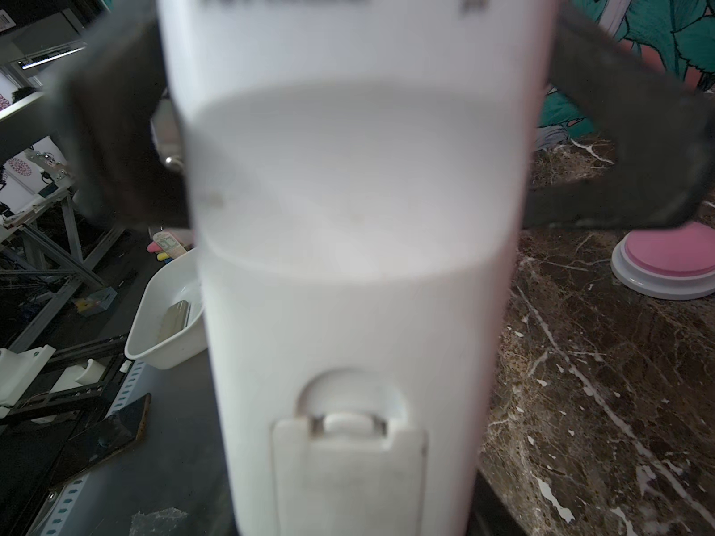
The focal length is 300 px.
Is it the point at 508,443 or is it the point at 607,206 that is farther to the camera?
the point at 508,443

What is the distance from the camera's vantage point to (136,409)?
0.470m

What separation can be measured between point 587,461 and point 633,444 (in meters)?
0.038

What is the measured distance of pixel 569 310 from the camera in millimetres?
343

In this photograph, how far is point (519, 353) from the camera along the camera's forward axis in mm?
331

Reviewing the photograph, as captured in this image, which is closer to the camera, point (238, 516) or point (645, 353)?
point (238, 516)

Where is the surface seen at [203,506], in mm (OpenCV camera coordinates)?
(-39, 56, 73)

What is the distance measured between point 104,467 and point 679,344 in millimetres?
721

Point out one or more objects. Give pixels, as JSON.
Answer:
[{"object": "battery cover", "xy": [348, 468]}]

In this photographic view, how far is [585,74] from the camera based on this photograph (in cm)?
6.5

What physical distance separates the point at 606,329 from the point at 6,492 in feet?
2.966

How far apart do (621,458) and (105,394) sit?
2.413 ft

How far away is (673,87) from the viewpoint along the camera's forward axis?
2.01 inches

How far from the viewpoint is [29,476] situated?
47.6 centimetres

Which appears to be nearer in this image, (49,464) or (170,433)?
(170,433)

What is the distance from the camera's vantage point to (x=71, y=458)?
456 millimetres

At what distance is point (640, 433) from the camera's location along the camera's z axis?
0.254m

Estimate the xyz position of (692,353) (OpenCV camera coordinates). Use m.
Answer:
(0.300, 0.072, 0.278)
